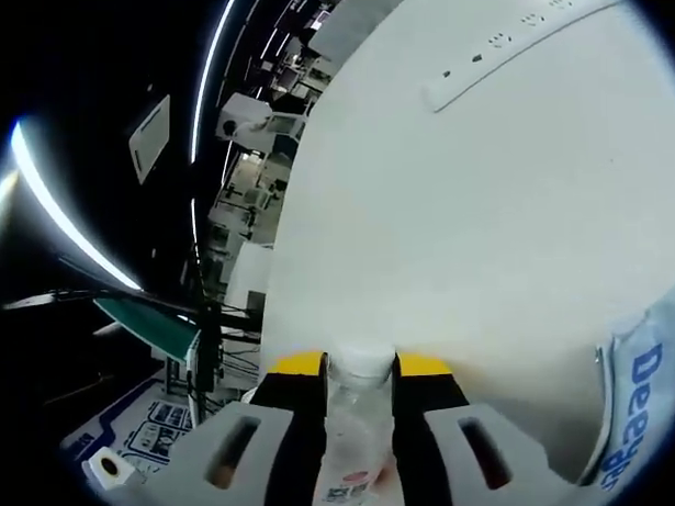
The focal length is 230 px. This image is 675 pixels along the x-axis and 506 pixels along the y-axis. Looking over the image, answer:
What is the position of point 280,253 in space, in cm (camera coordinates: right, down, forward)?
(-11.9, 0.0, 47.5)

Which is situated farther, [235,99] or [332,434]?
[235,99]

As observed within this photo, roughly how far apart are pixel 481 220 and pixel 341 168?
0.22 m

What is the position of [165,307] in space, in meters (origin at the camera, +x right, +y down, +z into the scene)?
(-0.426, 0.135, 0.441)

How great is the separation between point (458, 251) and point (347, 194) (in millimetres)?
165

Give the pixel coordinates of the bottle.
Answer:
(356, 433)

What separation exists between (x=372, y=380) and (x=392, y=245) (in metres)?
0.10

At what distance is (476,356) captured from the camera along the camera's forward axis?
3.35 inches

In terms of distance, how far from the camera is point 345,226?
0.780 feet

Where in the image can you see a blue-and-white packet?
[639,398]

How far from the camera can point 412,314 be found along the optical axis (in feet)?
0.43

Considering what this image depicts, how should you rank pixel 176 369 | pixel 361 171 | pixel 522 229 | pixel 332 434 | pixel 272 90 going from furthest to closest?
pixel 176 369
pixel 272 90
pixel 361 171
pixel 332 434
pixel 522 229

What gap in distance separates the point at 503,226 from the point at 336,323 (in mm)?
160

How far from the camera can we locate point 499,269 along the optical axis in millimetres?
87

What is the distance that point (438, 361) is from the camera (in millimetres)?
91

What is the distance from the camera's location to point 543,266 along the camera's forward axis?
2.65 inches

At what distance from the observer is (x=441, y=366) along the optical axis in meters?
0.09

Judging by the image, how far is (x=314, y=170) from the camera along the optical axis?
418mm

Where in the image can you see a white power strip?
(518, 42)

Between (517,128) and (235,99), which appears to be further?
(235,99)
